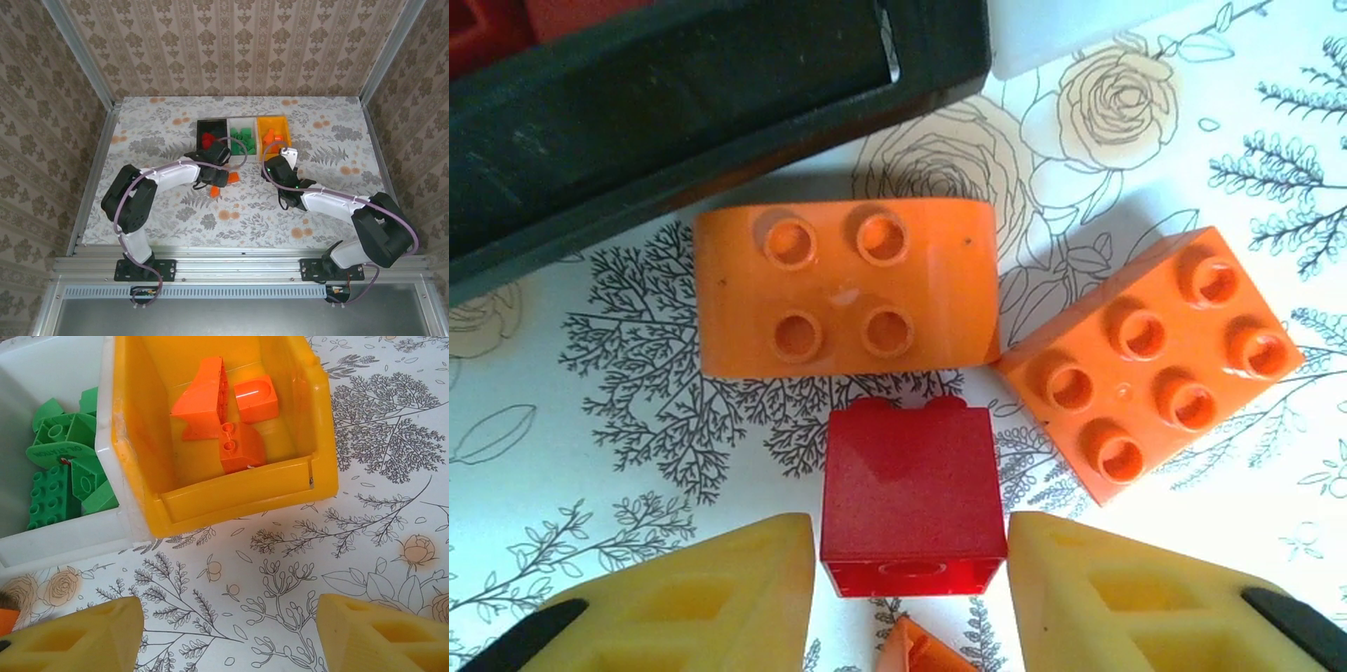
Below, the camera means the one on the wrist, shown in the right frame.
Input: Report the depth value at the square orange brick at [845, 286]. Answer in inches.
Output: Estimated at 3.9 in.
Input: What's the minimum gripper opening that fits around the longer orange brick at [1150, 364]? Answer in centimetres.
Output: 3.3 cm
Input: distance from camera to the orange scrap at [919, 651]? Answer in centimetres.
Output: Depth: 12.0 cm.
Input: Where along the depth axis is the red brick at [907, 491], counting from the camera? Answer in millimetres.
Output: That's 91 mm.
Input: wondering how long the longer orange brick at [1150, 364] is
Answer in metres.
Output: It's about 0.047 m long.
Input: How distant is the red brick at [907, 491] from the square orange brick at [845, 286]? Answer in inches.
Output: Approximately 1.5 in.
